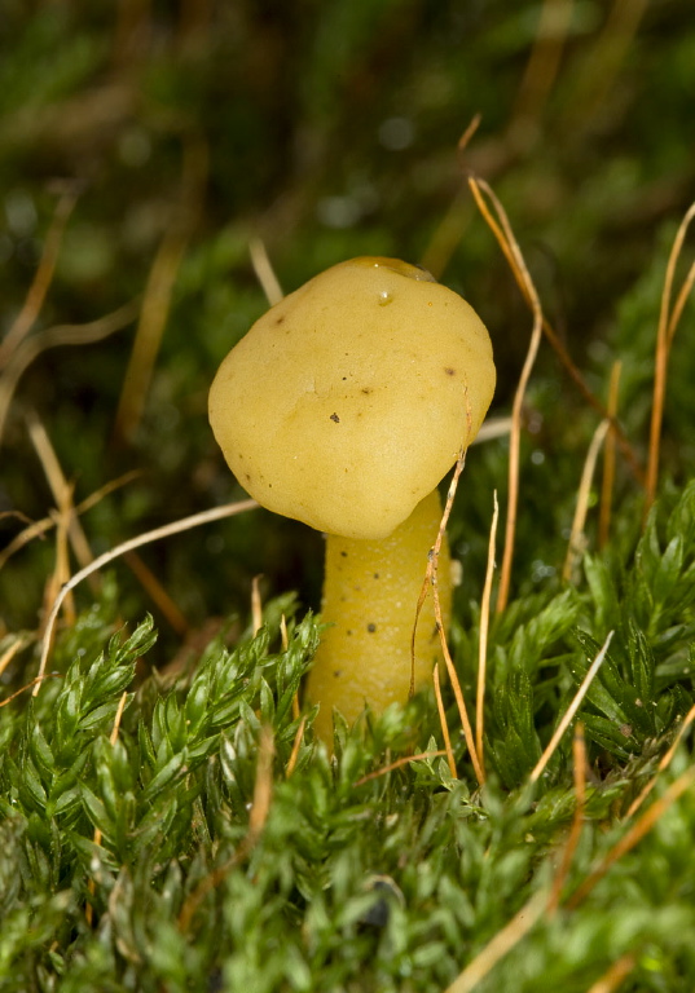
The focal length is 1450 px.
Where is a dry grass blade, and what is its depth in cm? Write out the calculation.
Location: (535, 343)
Endpoints: (480, 180), (504, 607)
Span in the image = √((504 − 480)² + (607 − 180)²) = 428 px
Actual span ≈ 3.0 cm
Depth = focal length × actual span / span in the image = 1450 × 3.0 / 428 = 10.2 cm
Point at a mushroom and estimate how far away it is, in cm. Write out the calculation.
Location: (361, 455)
Endpoints: (353, 261), (361, 711)
Span in the image = √((361 − 353)² + (711 − 261)²) = 450 px
Actual span ≈ 2.5 cm
Depth = focal length × actual span / span in the image = 1450 × 2.5 / 450 = 8.1 cm
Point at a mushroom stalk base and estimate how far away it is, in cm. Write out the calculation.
Location: (379, 619)
Endpoints: (330, 741), (431, 493)
Span in the image = √((431 − 330)² + (741 − 493)²) = 268 px
Actual span ≈ 1.7 cm
Depth = focal length × actual span / span in the image = 1450 × 1.7 / 268 = 9.2 cm
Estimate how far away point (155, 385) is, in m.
0.127
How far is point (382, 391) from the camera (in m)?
0.079
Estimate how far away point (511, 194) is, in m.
0.138
